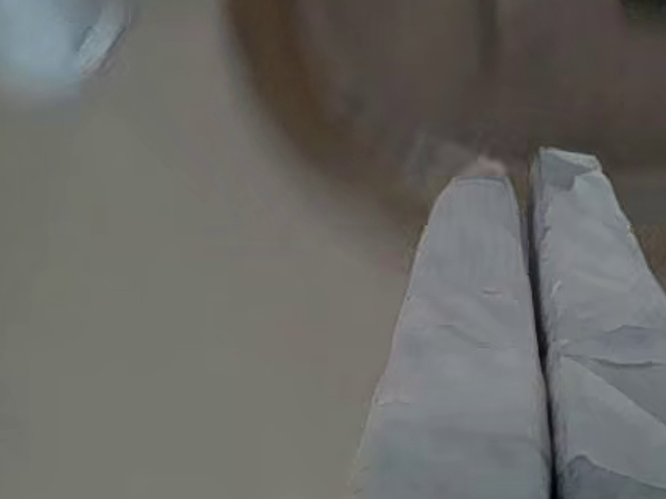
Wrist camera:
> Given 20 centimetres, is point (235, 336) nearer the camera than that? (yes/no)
No
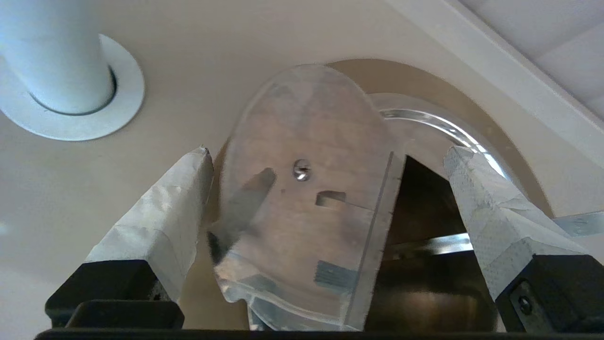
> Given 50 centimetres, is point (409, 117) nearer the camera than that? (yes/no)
Yes
